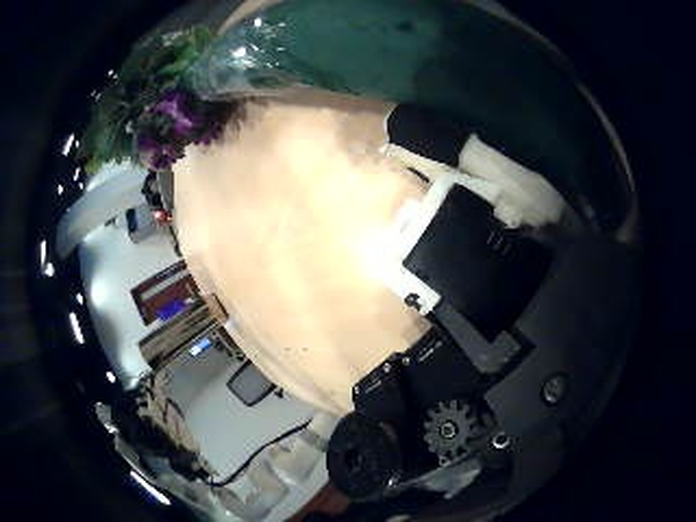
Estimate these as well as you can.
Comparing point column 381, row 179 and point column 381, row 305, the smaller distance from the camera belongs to point column 381, row 179.
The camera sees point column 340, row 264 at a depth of 10.4 centimeters.
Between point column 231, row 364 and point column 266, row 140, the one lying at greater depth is point column 231, row 364.
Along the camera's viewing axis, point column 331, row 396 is 25.7 centimeters out.
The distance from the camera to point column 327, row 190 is 8.6 centimeters.
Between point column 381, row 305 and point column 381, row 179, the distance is 7.4 centimeters.
